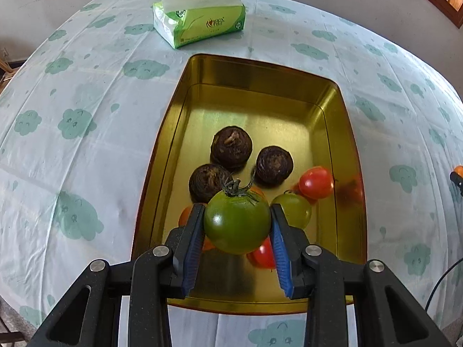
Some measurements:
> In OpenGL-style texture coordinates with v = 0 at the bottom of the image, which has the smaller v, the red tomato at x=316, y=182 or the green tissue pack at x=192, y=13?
the red tomato
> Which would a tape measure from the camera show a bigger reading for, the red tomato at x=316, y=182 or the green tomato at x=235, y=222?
the red tomato
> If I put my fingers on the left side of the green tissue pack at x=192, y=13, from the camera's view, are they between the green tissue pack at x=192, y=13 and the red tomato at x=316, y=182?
no
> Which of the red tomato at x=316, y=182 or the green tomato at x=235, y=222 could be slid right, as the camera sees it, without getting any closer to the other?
the red tomato
